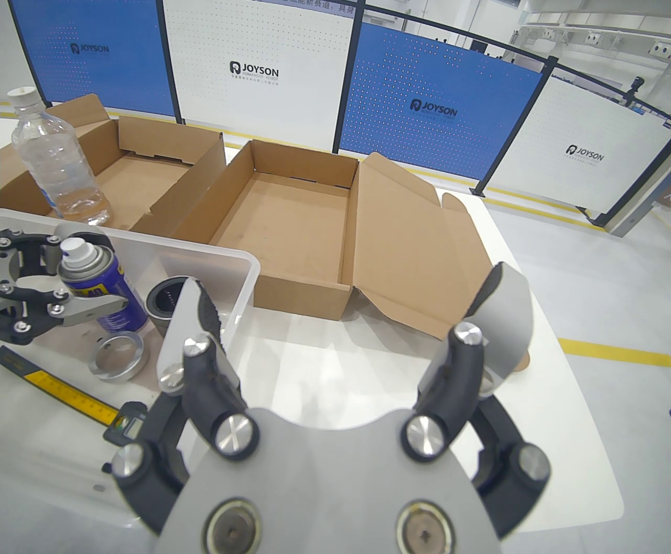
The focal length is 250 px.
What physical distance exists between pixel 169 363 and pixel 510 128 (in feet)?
8.972

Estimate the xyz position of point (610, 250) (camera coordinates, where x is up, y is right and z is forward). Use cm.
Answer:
(14.8, 248.4, 209.9)

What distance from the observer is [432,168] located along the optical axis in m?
2.382

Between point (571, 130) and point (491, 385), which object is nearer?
point (491, 385)

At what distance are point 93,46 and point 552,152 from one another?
161.04 inches

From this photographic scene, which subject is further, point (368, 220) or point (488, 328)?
point (368, 220)

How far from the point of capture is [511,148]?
6.981 ft

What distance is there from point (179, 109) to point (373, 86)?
1773mm

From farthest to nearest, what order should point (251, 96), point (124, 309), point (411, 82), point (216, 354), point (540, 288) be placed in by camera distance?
point (251, 96) > point (411, 82) > point (540, 288) > point (124, 309) > point (216, 354)

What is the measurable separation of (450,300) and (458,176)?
247.6cm

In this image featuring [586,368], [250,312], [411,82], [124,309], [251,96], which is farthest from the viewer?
[251,96]

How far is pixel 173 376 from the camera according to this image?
0.074m

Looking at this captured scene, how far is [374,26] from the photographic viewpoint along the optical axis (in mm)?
1683

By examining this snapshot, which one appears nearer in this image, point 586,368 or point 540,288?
point 586,368

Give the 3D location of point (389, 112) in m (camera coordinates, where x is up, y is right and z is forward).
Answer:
(1.301, 0.459, 2.079)

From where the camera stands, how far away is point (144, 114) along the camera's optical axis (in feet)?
7.434

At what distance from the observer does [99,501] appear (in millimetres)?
168

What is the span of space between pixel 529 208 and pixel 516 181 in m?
0.286

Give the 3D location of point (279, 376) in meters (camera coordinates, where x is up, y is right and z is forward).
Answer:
(-0.115, -0.058, 0.262)

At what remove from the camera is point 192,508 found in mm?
47

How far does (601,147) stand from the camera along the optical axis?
1.975 metres

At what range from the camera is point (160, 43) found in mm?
1846

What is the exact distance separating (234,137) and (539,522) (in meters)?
2.808
